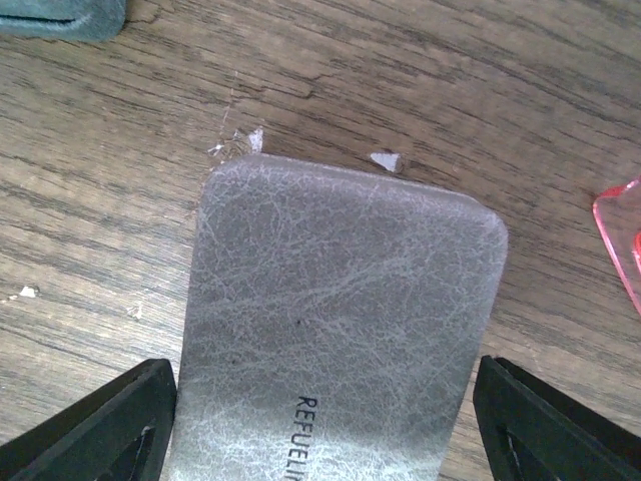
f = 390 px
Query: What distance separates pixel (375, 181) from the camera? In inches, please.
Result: I'd estimate 3.2 in.
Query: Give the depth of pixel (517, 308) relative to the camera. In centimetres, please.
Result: Roughly 12.0 cm.
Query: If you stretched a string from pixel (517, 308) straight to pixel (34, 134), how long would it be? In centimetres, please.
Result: Looks like 15.1 cm.
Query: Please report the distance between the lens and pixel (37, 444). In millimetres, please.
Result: I'd estimate 58 mm.
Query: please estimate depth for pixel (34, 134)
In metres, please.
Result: I'd estimate 0.109 m.
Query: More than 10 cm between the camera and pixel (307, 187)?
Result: Nope.
